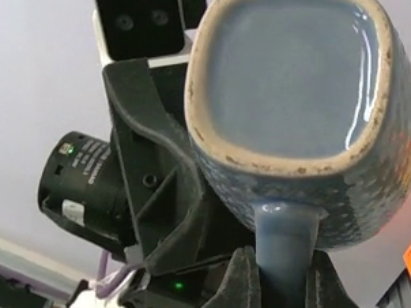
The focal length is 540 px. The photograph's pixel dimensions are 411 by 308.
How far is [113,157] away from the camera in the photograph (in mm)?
335

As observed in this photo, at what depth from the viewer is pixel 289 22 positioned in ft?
0.367

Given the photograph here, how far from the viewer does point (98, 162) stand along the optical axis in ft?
1.091

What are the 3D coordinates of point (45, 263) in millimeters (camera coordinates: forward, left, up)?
(902, 254, -178)

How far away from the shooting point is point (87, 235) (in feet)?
1.193

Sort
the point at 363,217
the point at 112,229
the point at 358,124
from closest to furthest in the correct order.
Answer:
1. the point at 358,124
2. the point at 363,217
3. the point at 112,229

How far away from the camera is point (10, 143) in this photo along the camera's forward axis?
2.752 feet

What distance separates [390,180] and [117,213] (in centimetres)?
22.8

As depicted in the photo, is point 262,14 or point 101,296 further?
point 101,296

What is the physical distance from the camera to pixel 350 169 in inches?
4.09

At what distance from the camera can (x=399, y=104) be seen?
10.7cm

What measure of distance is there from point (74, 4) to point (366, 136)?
2.273 feet

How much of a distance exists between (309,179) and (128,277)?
0.341 metres

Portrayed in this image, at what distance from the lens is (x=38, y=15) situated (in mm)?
755

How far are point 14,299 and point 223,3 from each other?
2.947 ft

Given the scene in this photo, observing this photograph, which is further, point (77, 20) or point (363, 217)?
point (77, 20)

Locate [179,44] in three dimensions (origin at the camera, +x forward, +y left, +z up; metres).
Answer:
(0.301, 0.013, 0.059)
